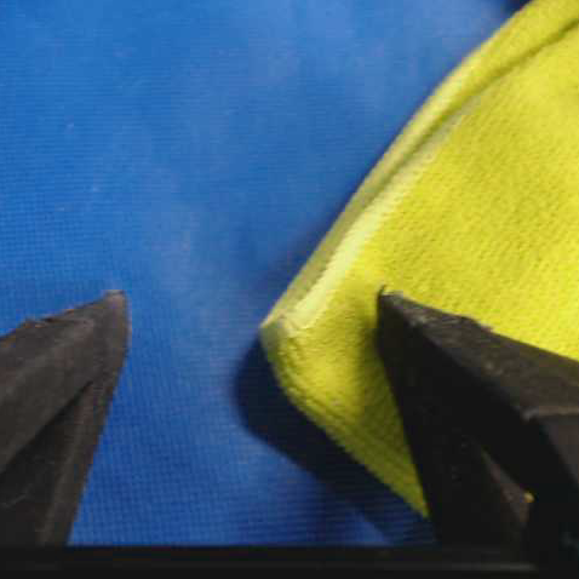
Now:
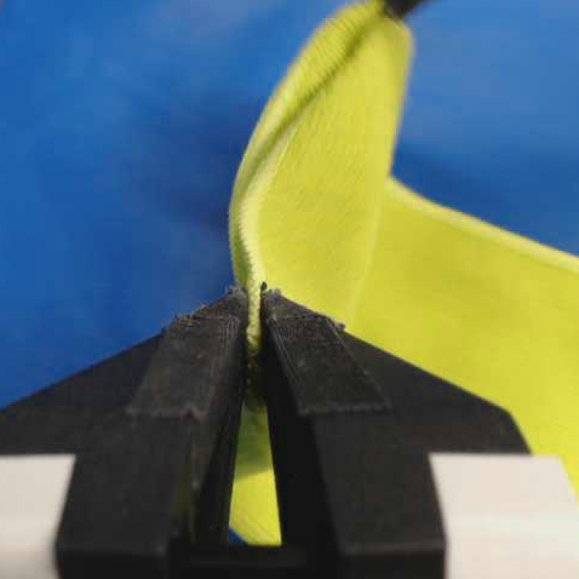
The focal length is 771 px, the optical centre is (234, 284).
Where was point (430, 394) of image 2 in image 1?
on the gripper
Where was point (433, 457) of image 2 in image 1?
on the gripper
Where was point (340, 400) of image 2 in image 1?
on the gripper
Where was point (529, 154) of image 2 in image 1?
out of view
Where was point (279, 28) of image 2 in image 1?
out of view
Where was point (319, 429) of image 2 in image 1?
on the gripper
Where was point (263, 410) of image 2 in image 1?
on the gripper
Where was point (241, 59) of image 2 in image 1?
out of view
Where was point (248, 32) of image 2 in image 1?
out of view
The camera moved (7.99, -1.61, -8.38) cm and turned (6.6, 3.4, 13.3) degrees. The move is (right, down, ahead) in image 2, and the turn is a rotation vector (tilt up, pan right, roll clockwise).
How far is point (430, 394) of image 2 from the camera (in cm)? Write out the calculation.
Same point in image 1: it moves with the camera, so can't triangulate
Depth ≈ 9.8 cm
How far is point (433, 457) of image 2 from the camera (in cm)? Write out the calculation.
Same point in image 1: it moves with the camera, so can't triangulate
Depth ≈ 8.3 cm
